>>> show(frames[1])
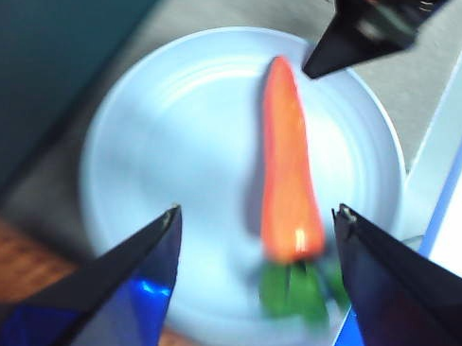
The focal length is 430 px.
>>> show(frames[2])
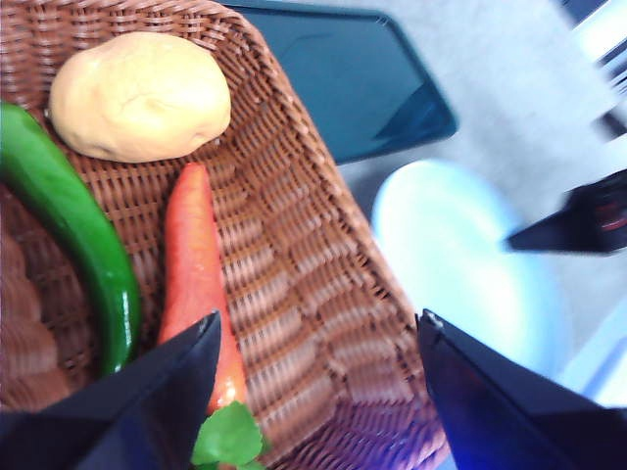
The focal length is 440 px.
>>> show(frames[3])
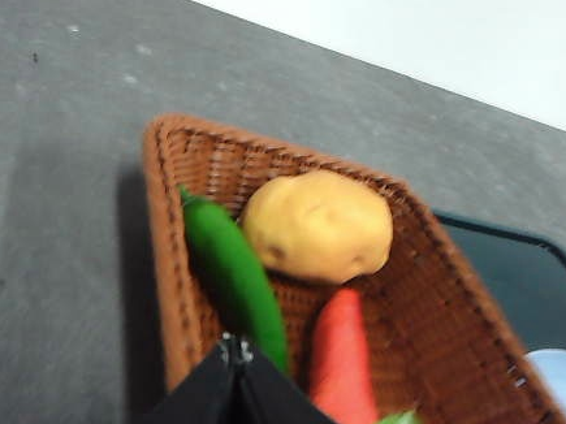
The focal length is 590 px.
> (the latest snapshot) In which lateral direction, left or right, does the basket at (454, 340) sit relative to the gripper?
right
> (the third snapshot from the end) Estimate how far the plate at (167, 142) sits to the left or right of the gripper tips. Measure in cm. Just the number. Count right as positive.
-6.8
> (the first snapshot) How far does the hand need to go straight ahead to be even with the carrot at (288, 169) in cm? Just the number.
15.1
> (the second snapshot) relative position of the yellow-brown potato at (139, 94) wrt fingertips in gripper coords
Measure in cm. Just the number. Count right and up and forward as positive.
(-8.8, +6.0, +11.4)
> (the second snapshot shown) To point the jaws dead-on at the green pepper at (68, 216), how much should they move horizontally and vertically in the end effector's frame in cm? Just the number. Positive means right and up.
(-11.7, +0.7)
